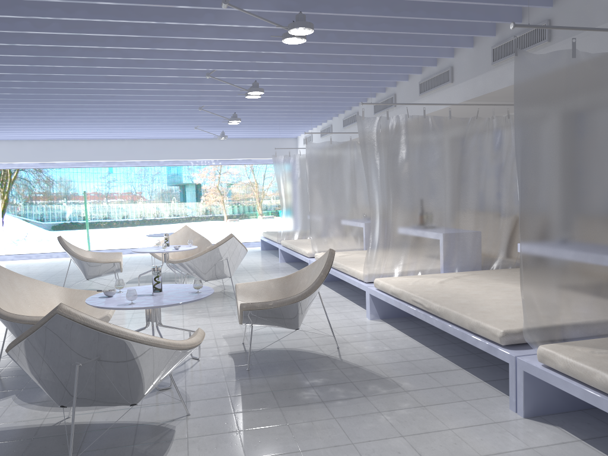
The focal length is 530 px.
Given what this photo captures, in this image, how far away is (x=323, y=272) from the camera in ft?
12.2

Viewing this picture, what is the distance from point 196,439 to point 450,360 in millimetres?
1867

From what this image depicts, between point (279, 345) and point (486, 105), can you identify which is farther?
point (486, 105)

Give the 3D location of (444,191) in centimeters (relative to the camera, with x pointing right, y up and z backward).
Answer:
(132, 34, -494)

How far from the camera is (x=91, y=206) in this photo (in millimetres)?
12708

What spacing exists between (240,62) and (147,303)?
120 inches

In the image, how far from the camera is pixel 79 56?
15.4ft

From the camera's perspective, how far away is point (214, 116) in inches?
331

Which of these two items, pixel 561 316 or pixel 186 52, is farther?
pixel 186 52

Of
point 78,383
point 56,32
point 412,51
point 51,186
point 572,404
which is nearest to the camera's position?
point 78,383

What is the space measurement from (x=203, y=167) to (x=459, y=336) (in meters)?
10.8

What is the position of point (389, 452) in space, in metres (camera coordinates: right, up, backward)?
(0.39, -1.01, -2.37)

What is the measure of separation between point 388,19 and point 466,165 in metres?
1.61

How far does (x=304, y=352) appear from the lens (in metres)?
3.89

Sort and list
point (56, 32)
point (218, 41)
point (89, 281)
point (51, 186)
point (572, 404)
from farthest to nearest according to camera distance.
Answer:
point (51, 186) > point (89, 281) > point (218, 41) > point (56, 32) > point (572, 404)

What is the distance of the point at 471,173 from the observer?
505 centimetres

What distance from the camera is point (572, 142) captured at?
8.94 ft

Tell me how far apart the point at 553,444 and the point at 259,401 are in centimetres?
151

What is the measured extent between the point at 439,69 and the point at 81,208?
996 cm

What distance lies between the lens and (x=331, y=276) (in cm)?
703

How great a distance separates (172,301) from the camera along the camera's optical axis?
3264 mm

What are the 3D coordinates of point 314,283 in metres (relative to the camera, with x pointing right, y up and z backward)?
(0.08, -0.38, -3.61)

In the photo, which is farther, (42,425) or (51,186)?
(51,186)
